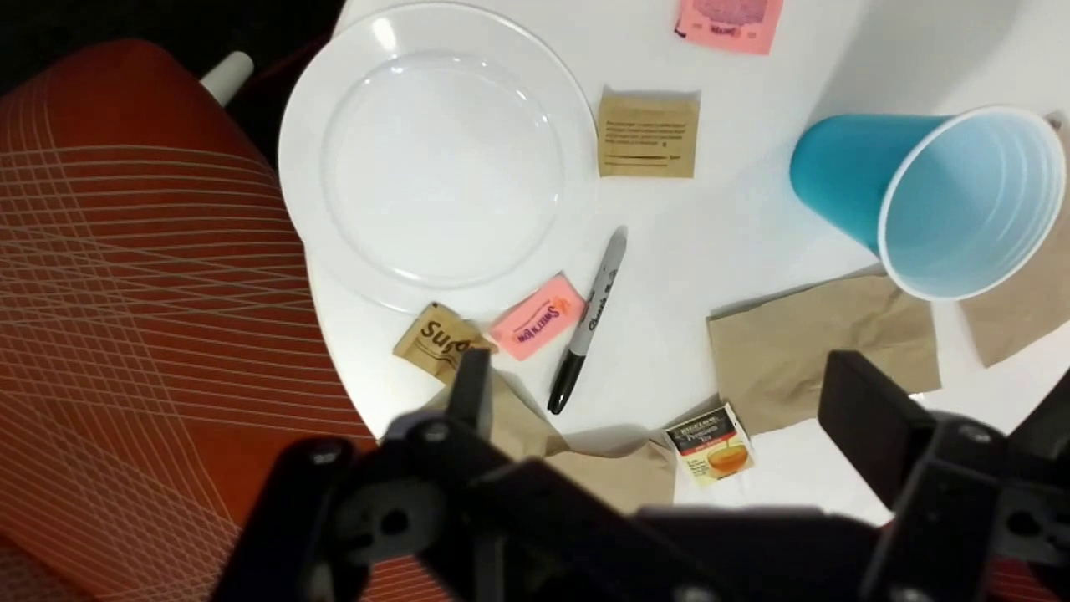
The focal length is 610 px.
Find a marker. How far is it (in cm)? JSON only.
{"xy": [566, 377], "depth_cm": 42.2}
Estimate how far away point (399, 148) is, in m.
0.353
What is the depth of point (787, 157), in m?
0.391
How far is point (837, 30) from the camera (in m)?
0.364
